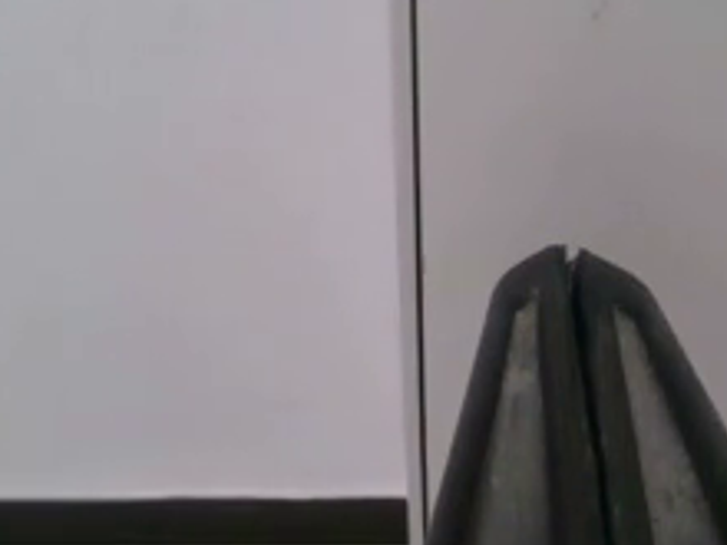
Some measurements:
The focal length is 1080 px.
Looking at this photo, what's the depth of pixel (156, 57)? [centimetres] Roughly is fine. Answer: Around 74 cm.
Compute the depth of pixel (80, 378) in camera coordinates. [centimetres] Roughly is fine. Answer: Around 91 cm.
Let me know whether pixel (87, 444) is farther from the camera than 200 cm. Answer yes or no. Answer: No.
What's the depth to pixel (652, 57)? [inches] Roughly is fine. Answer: Around 18 in.
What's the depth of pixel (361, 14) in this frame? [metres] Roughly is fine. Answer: Around 0.70 m.
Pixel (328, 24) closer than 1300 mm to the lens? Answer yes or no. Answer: Yes.
